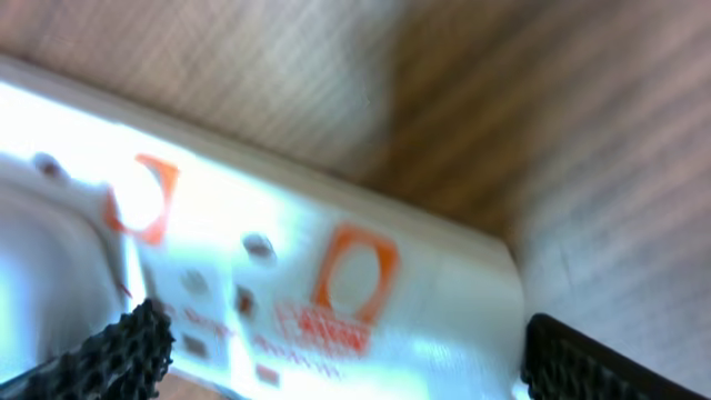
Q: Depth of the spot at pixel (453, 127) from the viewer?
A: Approximately 3.5 in.
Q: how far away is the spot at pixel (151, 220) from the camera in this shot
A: Approximately 3.2 in.
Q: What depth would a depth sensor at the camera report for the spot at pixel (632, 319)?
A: Approximately 4.0 in.
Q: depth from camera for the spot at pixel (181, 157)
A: Approximately 3.3 in.
